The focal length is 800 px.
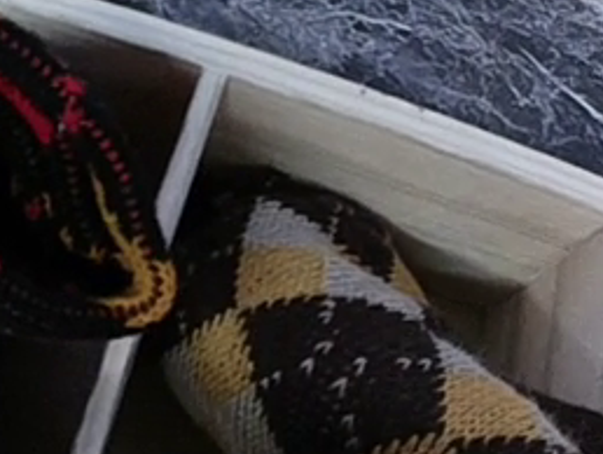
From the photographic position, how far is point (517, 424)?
0.298 feet

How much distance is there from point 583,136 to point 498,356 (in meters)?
0.080

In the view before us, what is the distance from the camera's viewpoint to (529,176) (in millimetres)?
130

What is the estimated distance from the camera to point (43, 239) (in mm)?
91

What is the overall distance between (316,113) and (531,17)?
0.126 metres

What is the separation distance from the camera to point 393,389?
0.315ft

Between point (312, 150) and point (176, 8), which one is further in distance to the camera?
point (176, 8)

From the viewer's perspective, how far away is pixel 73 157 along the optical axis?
8.8 centimetres

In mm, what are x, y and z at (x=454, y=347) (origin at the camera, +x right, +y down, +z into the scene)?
(21, 16, 108)

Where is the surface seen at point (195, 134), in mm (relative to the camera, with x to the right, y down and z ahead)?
(-16, -14, 117)

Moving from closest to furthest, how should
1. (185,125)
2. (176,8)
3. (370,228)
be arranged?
(185,125), (370,228), (176,8)

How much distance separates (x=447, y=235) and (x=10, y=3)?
87 mm

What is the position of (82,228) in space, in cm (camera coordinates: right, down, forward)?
(-2.6, 0.0, 9.1)

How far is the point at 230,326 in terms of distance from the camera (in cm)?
11.1

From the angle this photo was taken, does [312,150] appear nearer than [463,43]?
Yes

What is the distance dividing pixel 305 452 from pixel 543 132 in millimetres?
136

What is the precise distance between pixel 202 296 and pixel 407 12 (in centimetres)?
12.5

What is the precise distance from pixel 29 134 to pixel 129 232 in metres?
0.017

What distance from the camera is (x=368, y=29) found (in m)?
0.206

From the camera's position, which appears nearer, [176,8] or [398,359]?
[398,359]

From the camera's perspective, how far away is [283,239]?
4.74 inches

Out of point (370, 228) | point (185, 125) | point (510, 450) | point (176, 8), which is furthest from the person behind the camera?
point (176, 8)

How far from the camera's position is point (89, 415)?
9.6cm
